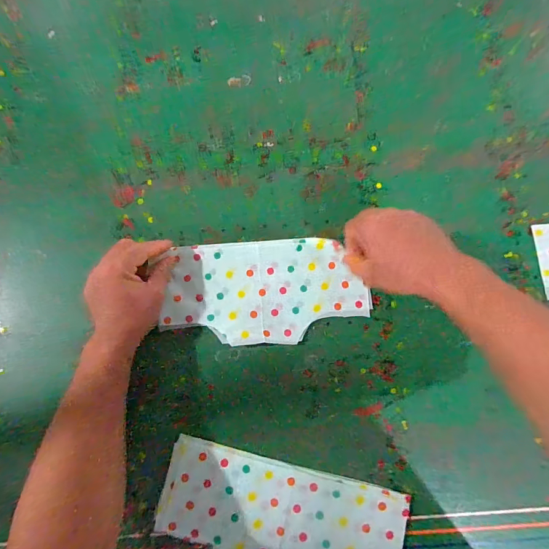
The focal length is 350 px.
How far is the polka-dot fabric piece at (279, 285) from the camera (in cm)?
47.4
